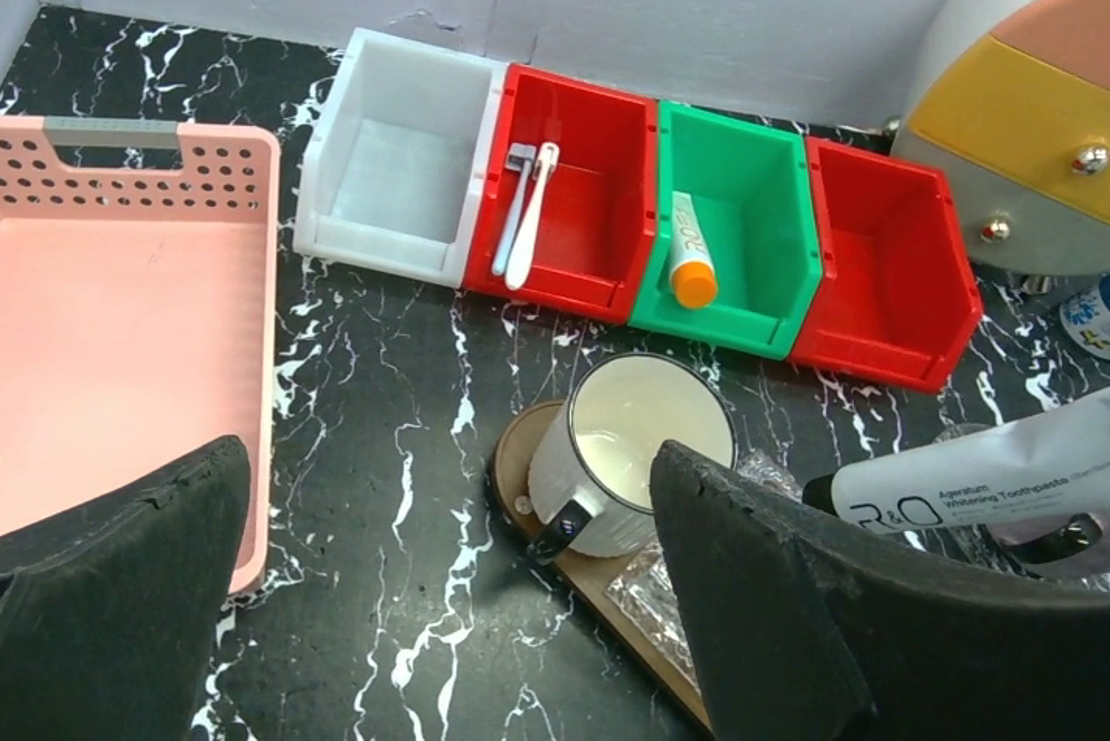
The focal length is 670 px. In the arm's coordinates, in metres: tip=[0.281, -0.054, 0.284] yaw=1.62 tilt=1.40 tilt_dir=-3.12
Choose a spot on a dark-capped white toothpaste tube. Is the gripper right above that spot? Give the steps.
Dark-capped white toothpaste tube: pixel (1036, 468)
Spot straight below the gripper: (381, 638)
Offset right in the image ≈ 0.210 m
Offset up in the image ≈ 0.026 m
Image right, in the arm's axes = (cos(yaw), sin(yaw)) = (cos(1.62), sin(1.62)) = (-0.049, 0.999)
Image up, in the arm's axes = (-sin(yaw), cos(yaw)) = (-0.999, -0.049)
Move = offset right × image right + offset up × image up = 0.210 × (-0.049, 0.999) + 0.026 × (-0.999, -0.049) = (-0.036, 0.209) m
Target = tip + move = (0.281, -0.054) + (-0.036, 0.209) = (0.245, 0.155) m
Distance to move = √((-0.036)² + 0.209²) = 0.212 m
Lined up (within 0.02 m)? 0.212 ≥ 0.02, so no
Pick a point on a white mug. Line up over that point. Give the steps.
White mug: pixel (643, 403)
Spot straight below the gripper: (381, 638)
Offset right in the image ≈ 0.121 m
Offset up in the image ≈ 0.099 m
Image right, in the arm's axes = (cos(yaw), sin(yaw)) = (cos(1.62), sin(1.62)) = (-0.049, 0.999)
Image up, in the arm's axes = (-sin(yaw), cos(yaw)) = (-0.999, -0.049)
Move = offset right × image right + offset up × image up = 0.121 × (-0.049, 0.999) + 0.099 × (-0.999, -0.049) = (-0.105, 0.116) m
Target = tip + move = (0.281, -0.054) + (-0.105, 0.116) = (0.176, 0.062) m
Distance to move = √((-0.105)² + 0.116²) = 0.156 m
Already lined up (within 0.02 m)? 0.156 ≥ 0.02, so no
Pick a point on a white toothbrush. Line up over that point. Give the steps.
White toothbrush: pixel (547, 159)
Spot straight below the gripper: (381, 638)
Offset right in the image ≈ 0.111 m
Offset up in the image ≈ 0.364 m
Image right, in the arm's axes = (cos(yaw), sin(yaw)) = (cos(1.62), sin(1.62)) = (-0.049, 0.999)
Image up, in the arm's axes = (-sin(yaw), cos(yaw)) = (-0.999, -0.049)
Move = offset right × image right + offset up × image up = 0.111 × (-0.049, 0.999) + 0.364 × (-0.999, -0.049) = (-0.369, 0.093) m
Target = tip + move = (0.281, -0.054) + (-0.369, 0.093) = (-0.088, 0.039) m
Distance to move = √((-0.369)² + 0.093²) = 0.381 m
Already lined up (within 0.02 m)? 0.381 ≥ 0.02, so no
